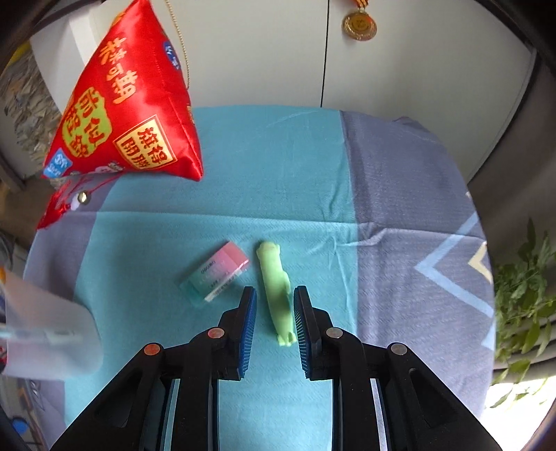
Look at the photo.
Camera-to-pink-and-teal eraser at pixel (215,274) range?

about 13.1 cm

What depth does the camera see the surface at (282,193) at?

about 16.9 cm

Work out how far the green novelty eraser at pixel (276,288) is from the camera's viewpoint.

about 13.0 cm

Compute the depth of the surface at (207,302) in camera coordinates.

about 13.2 cm

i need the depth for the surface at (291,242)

about 14.8 cm

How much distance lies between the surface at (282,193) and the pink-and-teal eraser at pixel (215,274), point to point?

about 8.2 cm

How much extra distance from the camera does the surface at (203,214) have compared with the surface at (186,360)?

about 10.2 cm

